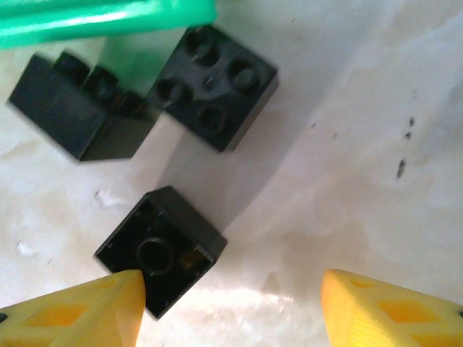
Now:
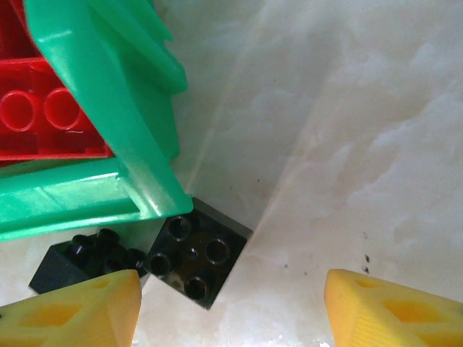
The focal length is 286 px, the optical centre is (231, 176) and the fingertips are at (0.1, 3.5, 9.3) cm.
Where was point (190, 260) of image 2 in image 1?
[204, 92]
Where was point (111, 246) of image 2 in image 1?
[110, 82]
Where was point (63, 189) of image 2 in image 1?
out of view
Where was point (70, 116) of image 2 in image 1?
out of view
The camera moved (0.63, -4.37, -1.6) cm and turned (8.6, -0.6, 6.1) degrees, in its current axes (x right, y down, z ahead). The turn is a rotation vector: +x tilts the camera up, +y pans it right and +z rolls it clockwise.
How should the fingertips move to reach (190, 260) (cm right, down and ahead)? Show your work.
Match in image 1: (204, 92)
Lens distortion: small
Corrected for the turn = (204, 92) rotated by (-8.6, 0.6, -6.1) degrees = (202, 140)
Disparity in y = 140 - 260 = -120 px
Pixels from centre = 140 - 176 = -36 px
Depth = (focal length * move down - pixels from centre * move ahead) / disparity = (286 * (-4.37) - (-36) * (-1.6)) / (-120) = (-1249.82 - 57.6) / (-120) = -1307.42 / (-120) = 10.9 cm
Right of the camera = (x - centre x) * depth / focal length = (190 - 231) * 10.9 / 286 = -1.6 cm
Down from the camera = (y - centre y) * depth / focal length = (260 - 176) * 10.9 / 286 = 3.2 cm
From the fingertips = (right, down, depth) - fingertips = (-1.6, 3.2, 10.9) - (0.1, 3.5, 9.3) = (-1.7, -0.3, 1.6) cm
Between the fingers? no
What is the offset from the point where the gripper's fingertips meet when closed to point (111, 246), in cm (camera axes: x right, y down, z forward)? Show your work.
Match in image 1: (110, 82)
Lens distortion: small
Corrected for the turn = (110, 82) rotated by (-8.6, 0.6, -6.1) degrees = (111, 140)
Disparity in y = 140 - 246 = -106 px
Pixels from centre = 140 - 176 = -36 px
Depth = (focal length * move down - pixels from centre * move ahead) / disparity = (286 * (-4.37) - (-36) * (-1.6)) / (-106) = (-1249.82 - 57.6) / (-106) = -1307.42 / (-106) = 12.3 cm
Right of the camera = (x - centre x) * depth / focal length = (111 - 231) * 12.3 / 286 = -5.2 cm
Down from the camera = (y - centre y) * depth / focal length = (246 - 176) * 12.3 / 286 = 3.0 cm
From the fingertips = (right, down, depth) - fingertips = (-5.2, 3.0, 12.3) - (0.1, 3.5, 9.3) = (-5.3, -0.5, 3.0) cm
Between the fingers? no
